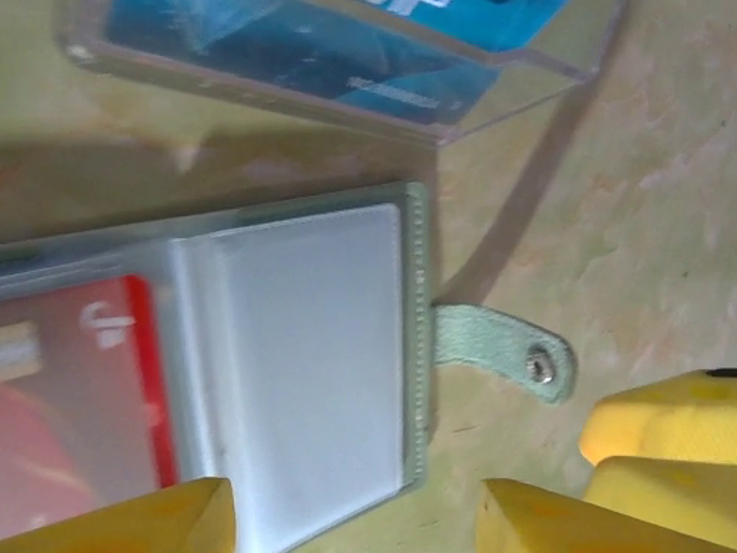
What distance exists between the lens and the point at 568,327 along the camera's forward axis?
0.238 meters

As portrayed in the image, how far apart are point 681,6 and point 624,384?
16.4 cm

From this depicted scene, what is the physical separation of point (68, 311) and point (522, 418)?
0.179 meters

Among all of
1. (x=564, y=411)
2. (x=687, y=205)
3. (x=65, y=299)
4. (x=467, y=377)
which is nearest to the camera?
(x=65, y=299)

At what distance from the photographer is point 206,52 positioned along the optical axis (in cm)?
11.7

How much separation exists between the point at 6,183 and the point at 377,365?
10.3cm

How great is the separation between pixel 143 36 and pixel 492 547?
109 millimetres

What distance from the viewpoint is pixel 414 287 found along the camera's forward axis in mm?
173

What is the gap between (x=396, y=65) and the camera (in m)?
0.134

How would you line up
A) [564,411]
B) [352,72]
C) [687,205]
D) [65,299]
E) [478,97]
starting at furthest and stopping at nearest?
[687,205]
[564,411]
[478,97]
[352,72]
[65,299]

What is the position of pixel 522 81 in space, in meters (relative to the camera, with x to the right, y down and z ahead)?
(0.048, -0.061, 0.184)

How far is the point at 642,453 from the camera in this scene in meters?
0.138

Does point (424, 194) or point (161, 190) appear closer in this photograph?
point (161, 190)

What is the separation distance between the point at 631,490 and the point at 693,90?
0.680 ft

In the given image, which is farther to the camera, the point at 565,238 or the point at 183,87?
the point at 565,238

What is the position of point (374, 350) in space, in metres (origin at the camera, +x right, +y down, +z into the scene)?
(0.002, 0.021, 0.166)

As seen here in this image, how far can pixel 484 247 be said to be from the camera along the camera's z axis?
19.6 cm

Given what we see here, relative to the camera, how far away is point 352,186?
0.159 metres

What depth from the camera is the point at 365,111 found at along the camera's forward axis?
150mm

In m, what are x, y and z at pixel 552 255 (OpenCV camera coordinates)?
(0.069, -0.008, 0.220)

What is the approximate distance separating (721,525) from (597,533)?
0.119 ft

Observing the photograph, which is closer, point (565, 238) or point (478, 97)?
point (478, 97)

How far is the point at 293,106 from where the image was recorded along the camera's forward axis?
0.143m
